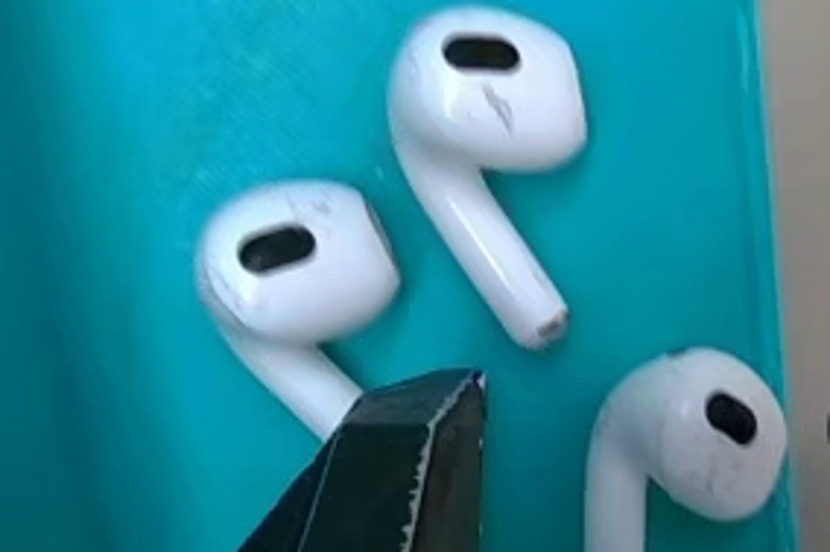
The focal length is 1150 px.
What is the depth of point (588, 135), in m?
0.116
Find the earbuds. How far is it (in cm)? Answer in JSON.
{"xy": [661, 465], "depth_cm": 11.1}
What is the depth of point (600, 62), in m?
0.115
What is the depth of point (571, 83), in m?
0.109
